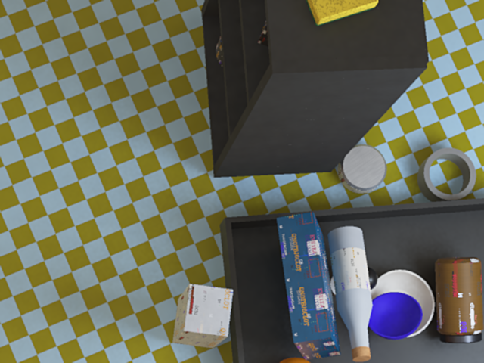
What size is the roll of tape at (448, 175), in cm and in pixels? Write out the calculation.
True size ≈ 10.3 cm
Edges: (417, 175), (475, 175)
Apparent size = 475 − 417 = 58 px
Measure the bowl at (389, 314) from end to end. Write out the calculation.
True size ≈ 8.9 cm
Edges: (371, 311), (421, 320)
Apparent size = √((421 − 371)² + (320 − 311)²) = 51 px
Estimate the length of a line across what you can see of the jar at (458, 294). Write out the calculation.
True size ≈ 14.9 cm
Edges: (457, 257), (461, 342)
Apparent size = √((461 − 457)² + (342 − 257)²) = 85 px
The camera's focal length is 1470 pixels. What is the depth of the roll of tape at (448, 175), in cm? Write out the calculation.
Distance from the camera = focal length × true size ÷ apparent size = 1470 × 10.3 ÷ 58 = 261.1 cm
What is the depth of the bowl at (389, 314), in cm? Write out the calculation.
Distance from the camera = focal length × true size ÷ apparent size = 1470 × 8.9 ÷ 51 = 256.5 cm
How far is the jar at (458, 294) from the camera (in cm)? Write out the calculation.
Distance from the camera = focal length × true size ÷ apparent size = 1470 × 14.9 ÷ 85 = 257.7 cm
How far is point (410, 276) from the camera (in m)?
2.62
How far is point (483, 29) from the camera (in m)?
2.77
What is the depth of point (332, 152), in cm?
250.2
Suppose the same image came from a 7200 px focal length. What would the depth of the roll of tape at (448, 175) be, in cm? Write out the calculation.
Distance from the camera = focal length × true size ÷ apparent size = 7200 × 10.3 ÷ 58 = 1278.6 cm
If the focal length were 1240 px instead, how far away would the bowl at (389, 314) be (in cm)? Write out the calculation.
Distance from the camera = focal length × true size ÷ apparent size = 1240 × 8.9 ÷ 51 = 216.4 cm
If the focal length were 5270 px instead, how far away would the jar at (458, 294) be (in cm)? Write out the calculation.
Distance from the camera = focal length × true size ÷ apparent size = 5270 × 14.9 ÷ 85 = 923.8 cm
